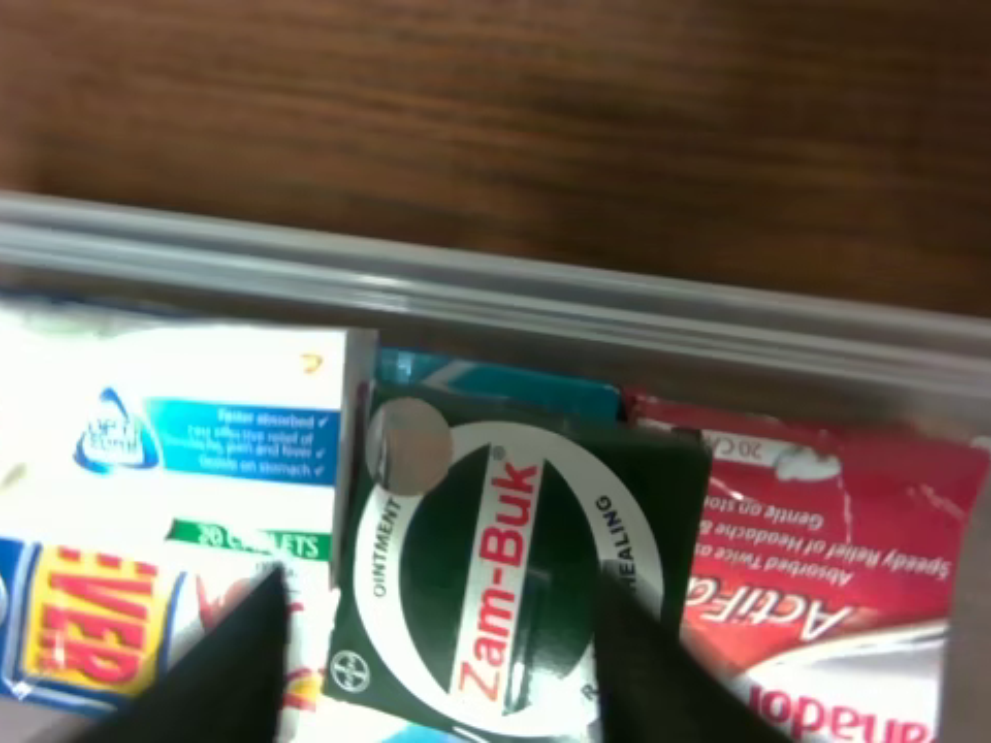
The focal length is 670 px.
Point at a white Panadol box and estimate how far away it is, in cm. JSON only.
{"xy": [27, 420], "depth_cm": 12.5}
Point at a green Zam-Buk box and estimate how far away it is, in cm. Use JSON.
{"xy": [560, 498], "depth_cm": 11.8}
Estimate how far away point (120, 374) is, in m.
0.123
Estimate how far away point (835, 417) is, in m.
0.168
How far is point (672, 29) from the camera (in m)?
0.172
